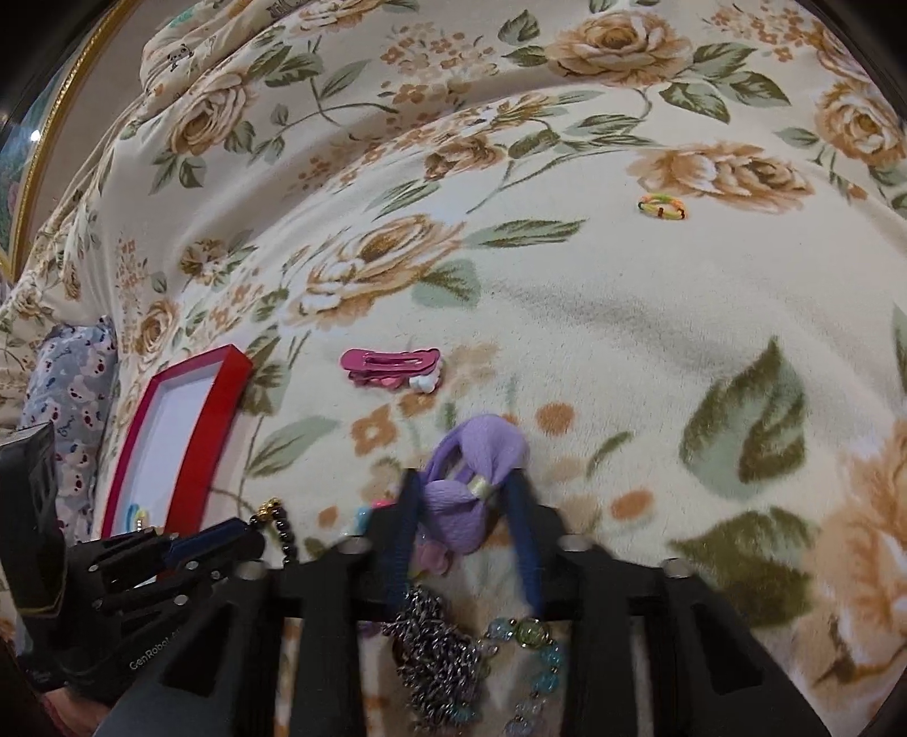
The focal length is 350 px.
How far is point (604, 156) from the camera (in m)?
0.21
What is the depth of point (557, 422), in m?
0.12
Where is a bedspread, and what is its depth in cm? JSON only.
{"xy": [382, 175], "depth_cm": 33.0}
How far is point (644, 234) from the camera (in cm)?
15.3
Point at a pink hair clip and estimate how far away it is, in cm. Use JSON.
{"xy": [417, 369], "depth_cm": 16.1}
